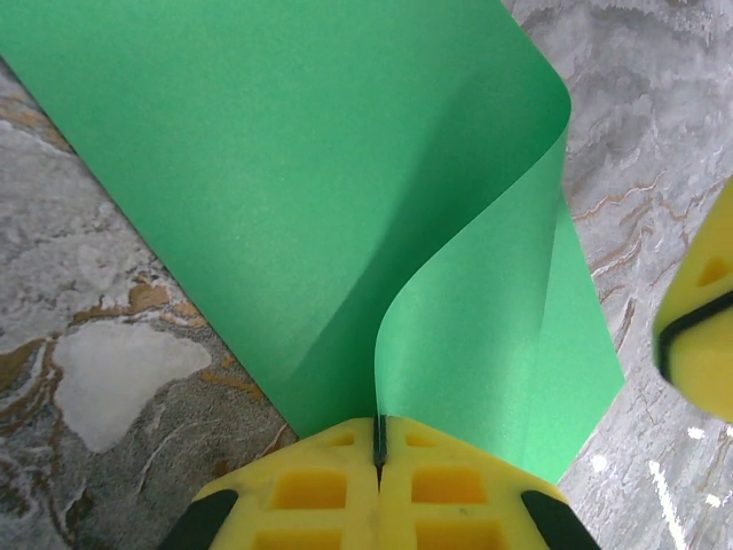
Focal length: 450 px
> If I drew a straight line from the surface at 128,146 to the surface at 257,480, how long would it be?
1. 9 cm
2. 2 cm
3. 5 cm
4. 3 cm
3.
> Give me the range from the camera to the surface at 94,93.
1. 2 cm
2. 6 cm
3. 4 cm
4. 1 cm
2.
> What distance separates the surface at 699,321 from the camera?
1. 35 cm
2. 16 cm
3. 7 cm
3.
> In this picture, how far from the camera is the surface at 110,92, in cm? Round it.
6 cm
